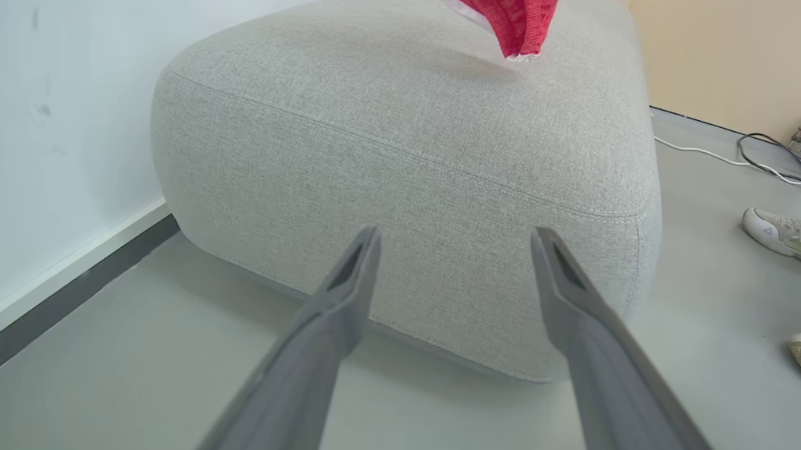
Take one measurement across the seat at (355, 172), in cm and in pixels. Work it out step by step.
Actual size ≈ 51.1 cm
Edges: (154, 162), (660, 189)
Apparent size = sqrt((660 - 154)^2 + (189 - 162)^2) = 507 px
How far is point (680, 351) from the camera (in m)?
0.588
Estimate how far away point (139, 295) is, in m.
0.496
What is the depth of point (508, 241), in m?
0.326
